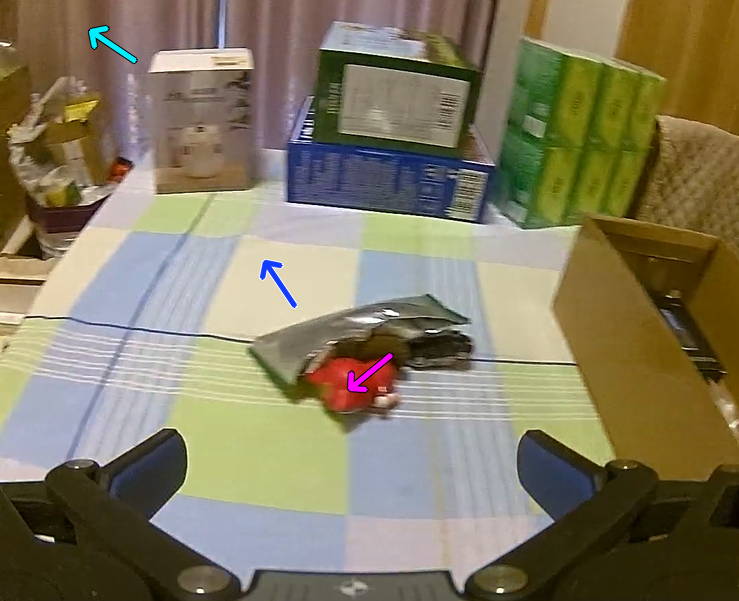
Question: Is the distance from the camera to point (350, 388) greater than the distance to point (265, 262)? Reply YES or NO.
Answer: NO

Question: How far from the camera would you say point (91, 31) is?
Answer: Depth: 1.34 meters.

